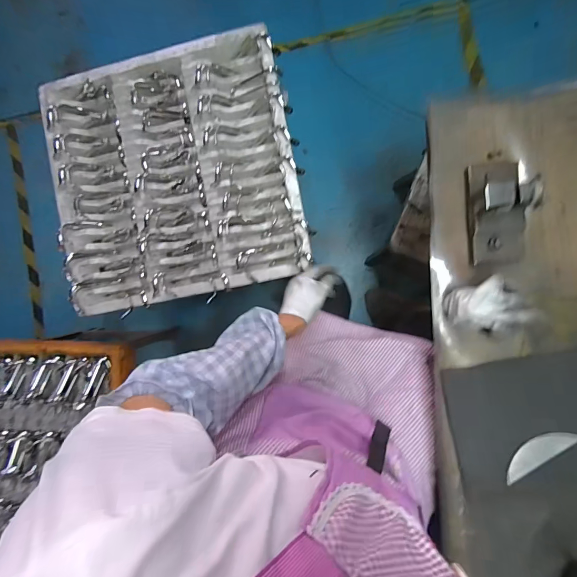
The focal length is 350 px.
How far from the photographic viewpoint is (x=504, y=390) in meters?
0.470

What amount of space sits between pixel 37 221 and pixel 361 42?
1.554 m

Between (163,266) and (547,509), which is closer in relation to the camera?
(547,509)

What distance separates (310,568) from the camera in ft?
0.628

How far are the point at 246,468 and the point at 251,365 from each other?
0.233 m

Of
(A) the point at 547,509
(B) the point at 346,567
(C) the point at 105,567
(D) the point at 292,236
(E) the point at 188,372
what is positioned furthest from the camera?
(D) the point at 292,236

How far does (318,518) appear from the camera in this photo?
221mm

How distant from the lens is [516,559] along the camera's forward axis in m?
0.482

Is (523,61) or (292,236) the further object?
(523,61)

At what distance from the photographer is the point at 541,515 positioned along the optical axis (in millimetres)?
465

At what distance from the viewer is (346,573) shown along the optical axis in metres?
0.201

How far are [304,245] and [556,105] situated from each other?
1.478 feet

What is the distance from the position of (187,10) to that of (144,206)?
4.232 ft

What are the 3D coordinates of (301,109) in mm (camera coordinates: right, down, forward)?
(54, -720, 1400)

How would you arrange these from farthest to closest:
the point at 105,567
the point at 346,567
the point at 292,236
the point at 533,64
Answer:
the point at 533,64 → the point at 292,236 → the point at 346,567 → the point at 105,567

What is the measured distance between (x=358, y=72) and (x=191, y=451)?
1.458m

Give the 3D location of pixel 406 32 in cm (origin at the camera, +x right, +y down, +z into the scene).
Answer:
(42.2, -91.3, 124.1)

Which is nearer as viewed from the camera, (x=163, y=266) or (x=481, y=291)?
(x=481, y=291)

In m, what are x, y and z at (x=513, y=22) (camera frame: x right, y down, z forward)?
(0.827, -0.977, 1.276)

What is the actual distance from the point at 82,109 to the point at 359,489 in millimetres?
1006

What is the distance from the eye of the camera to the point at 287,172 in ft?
2.442

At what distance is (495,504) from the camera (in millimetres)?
472

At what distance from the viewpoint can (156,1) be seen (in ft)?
5.017
